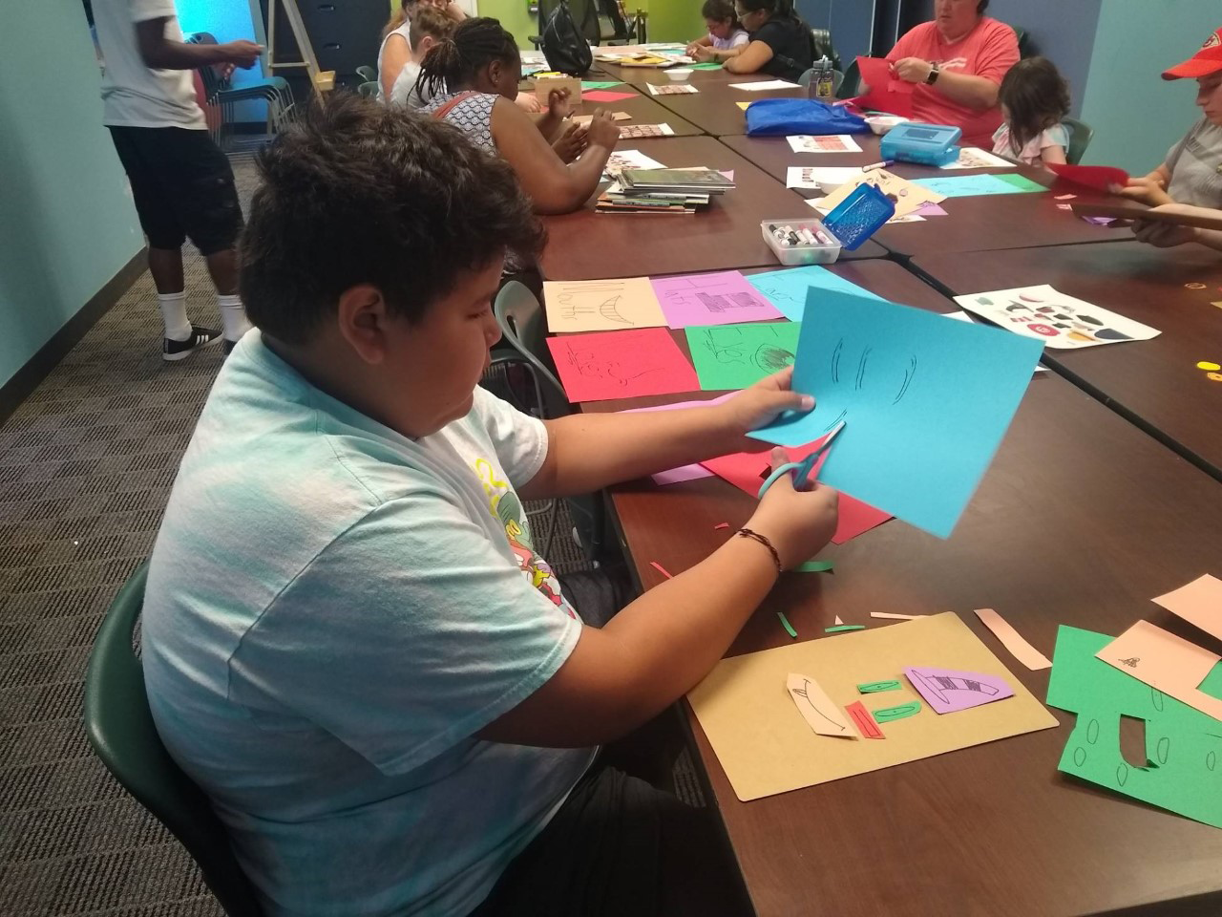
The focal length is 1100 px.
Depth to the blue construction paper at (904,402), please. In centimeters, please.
127 cm

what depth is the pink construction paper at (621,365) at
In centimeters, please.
166 cm

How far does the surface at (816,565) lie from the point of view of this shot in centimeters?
124 cm

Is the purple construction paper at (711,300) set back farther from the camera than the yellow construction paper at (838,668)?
yep

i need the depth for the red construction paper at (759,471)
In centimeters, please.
140 cm

